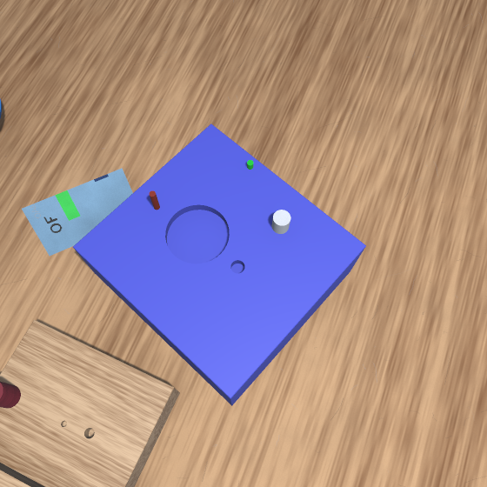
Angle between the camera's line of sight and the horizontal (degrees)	68
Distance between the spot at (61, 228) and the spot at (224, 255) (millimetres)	164
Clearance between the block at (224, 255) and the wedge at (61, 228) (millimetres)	9
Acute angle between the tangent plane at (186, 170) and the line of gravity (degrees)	90
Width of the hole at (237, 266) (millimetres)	11
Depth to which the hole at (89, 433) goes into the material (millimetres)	11
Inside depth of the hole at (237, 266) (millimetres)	8
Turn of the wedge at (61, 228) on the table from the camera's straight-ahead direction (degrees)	63
